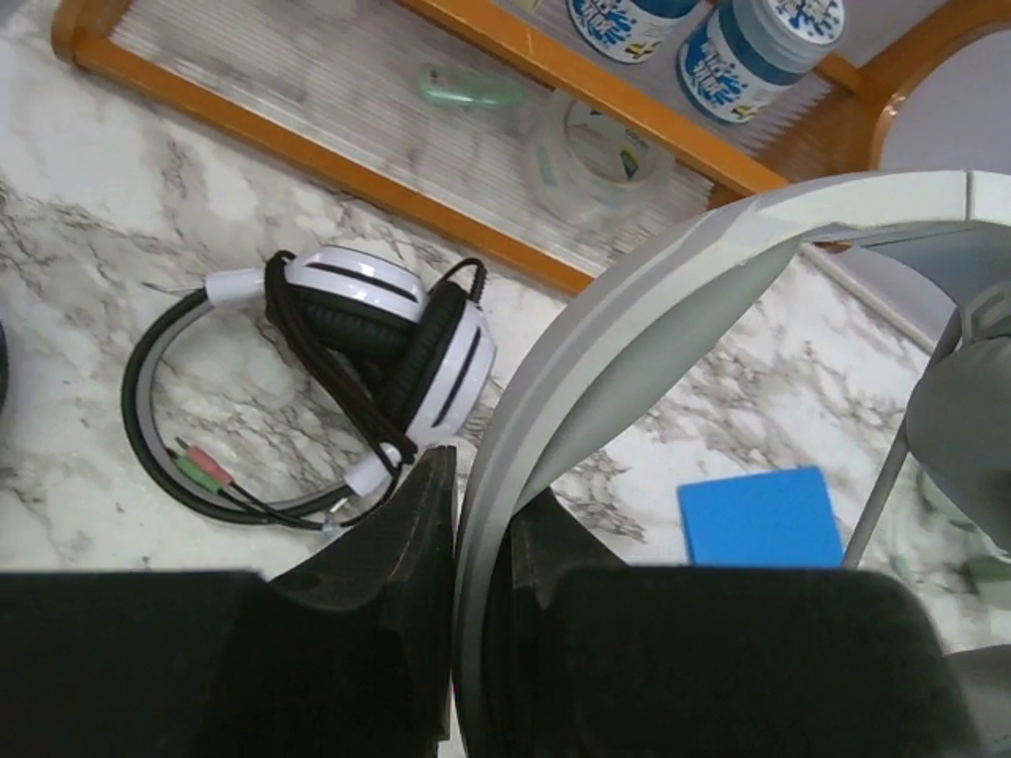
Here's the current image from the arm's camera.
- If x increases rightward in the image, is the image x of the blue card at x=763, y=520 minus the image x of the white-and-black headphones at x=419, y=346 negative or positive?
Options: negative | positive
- positive
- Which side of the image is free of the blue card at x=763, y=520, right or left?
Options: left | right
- left
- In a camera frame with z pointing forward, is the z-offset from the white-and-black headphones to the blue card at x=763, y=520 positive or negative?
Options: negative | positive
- positive
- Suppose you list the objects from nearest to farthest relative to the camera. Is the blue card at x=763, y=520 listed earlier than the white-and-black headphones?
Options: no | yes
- no
